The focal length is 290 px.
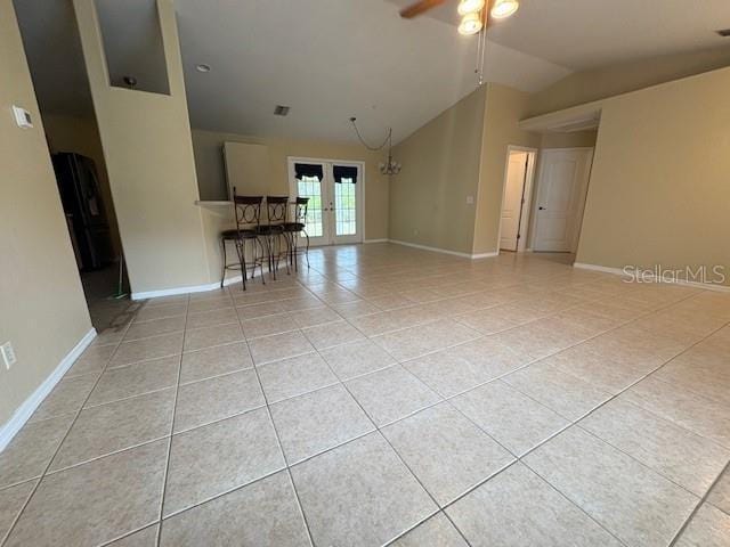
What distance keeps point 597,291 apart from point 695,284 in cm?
137

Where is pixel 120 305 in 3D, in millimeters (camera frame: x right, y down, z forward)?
(-2580, 343, 3041)

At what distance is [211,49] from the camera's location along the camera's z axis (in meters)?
3.66

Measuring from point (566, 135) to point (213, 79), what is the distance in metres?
6.35

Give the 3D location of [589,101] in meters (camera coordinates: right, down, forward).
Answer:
(3.62, -2.78, 4.66)

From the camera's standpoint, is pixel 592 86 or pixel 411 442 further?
pixel 592 86

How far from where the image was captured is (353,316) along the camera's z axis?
2.77 metres

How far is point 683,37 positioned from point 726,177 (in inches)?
67.1

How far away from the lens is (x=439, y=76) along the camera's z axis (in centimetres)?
474

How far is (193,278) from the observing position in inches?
136

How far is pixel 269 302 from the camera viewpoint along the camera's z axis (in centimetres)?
315

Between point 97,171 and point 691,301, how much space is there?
903cm

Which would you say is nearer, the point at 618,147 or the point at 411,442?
the point at 411,442

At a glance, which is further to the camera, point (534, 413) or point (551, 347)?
point (551, 347)

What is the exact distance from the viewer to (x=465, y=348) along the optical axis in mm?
2146

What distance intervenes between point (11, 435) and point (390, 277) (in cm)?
356

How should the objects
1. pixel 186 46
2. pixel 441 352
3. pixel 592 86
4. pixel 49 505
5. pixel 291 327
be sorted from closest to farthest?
pixel 49 505 < pixel 441 352 < pixel 291 327 < pixel 186 46 < pixel 592 86

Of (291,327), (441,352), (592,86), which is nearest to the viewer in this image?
(441,352)

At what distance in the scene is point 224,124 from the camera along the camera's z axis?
5.38 m

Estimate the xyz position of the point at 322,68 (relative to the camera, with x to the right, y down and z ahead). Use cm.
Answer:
(-63, -303, 427)

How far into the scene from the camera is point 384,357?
203 cm

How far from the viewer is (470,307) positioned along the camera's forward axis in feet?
9.83

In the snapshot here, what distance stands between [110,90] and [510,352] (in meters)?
4.28
